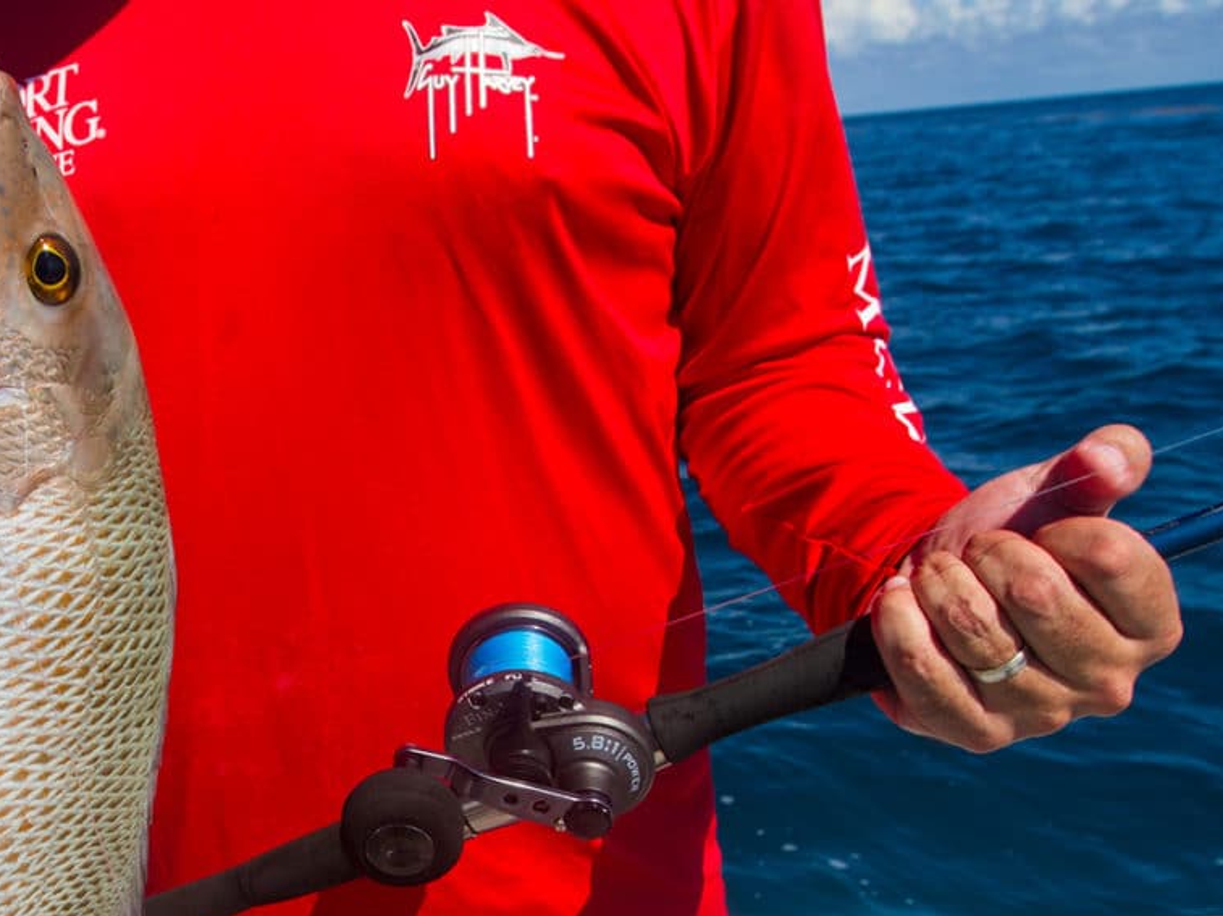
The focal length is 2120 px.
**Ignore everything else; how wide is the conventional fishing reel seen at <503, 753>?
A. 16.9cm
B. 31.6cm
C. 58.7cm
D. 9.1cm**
D

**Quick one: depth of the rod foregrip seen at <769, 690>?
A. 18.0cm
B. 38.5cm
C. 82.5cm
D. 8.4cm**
C

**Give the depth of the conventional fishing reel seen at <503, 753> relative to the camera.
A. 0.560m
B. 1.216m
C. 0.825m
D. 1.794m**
C

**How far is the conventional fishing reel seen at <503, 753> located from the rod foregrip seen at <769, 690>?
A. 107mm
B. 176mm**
A

